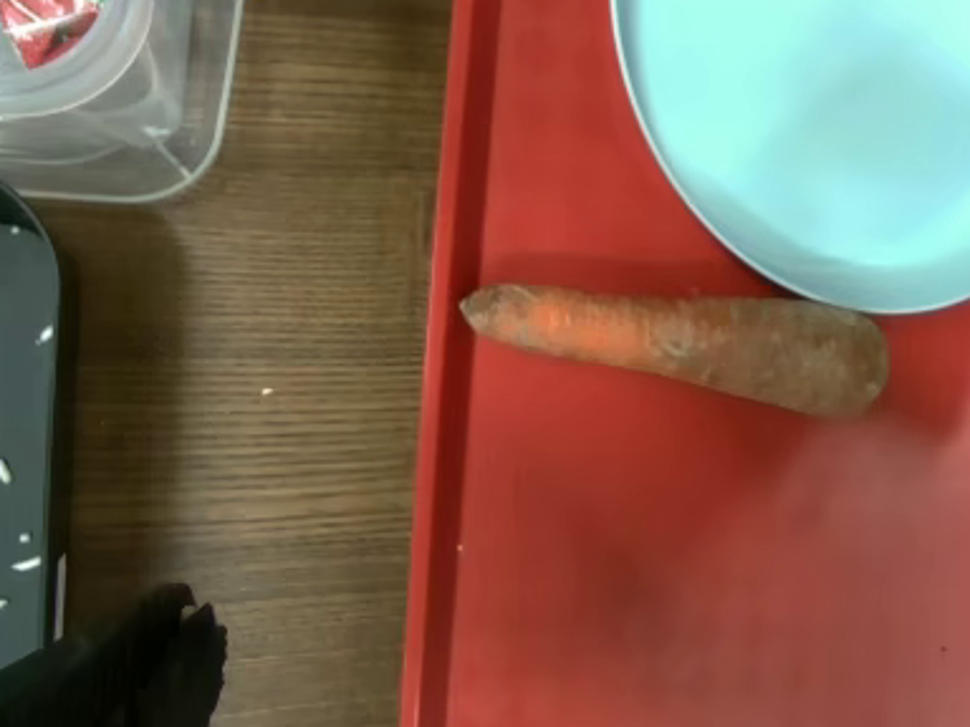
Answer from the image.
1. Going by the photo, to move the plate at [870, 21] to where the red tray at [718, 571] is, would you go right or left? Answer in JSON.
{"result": "left"}
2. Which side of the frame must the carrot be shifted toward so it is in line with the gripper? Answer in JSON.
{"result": "left"}
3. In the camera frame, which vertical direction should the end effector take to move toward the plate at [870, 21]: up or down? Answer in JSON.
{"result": "up"}
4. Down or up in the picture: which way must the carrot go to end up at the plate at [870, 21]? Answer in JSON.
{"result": "up"}
